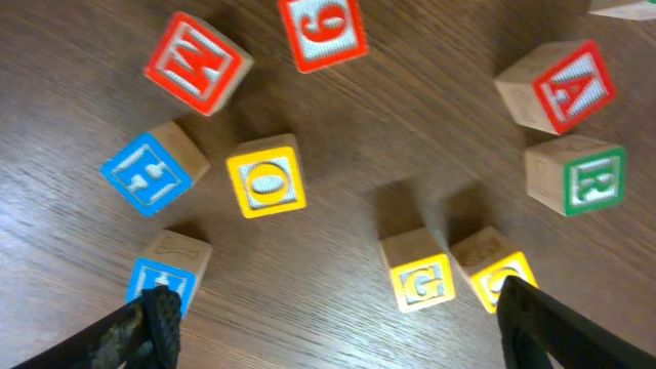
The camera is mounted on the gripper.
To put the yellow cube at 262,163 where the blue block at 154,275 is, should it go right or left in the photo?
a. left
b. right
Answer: a.
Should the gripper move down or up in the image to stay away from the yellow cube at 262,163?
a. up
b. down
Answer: b.
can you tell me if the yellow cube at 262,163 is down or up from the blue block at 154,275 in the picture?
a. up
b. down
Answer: a.
